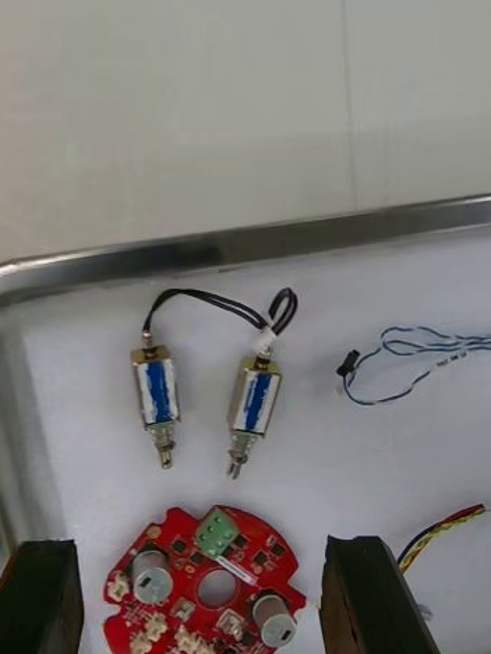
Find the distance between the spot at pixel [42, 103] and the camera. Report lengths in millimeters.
roughly 197 mm

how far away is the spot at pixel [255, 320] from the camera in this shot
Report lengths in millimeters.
roughly 233 mm

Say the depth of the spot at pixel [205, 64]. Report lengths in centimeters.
roughly 20.6 cm

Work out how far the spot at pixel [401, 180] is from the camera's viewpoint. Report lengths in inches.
roughly 9.2 in

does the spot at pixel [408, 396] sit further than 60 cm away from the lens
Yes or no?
no

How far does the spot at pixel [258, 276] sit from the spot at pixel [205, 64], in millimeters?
roughly 86 mm

